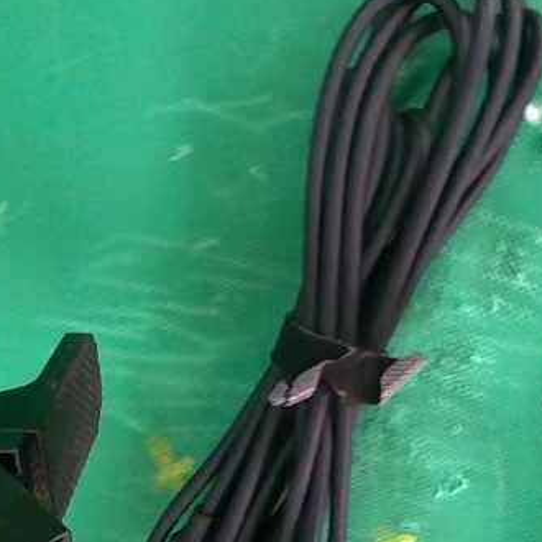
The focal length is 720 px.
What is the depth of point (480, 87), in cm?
15.6
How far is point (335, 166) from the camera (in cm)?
15.8
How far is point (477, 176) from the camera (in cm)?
16.4
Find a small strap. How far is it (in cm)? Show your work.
Pixel: (317, 362)
Opposite edges: (272, 357), (393, 393)
Size in the image = √((393 - 272)² + (393 - 357)²) = 126 px
True size ≈ 3.0 cm
Depth = focal length × true size / size in the image = 720 × 3.0 / 126 = 17.1 cm
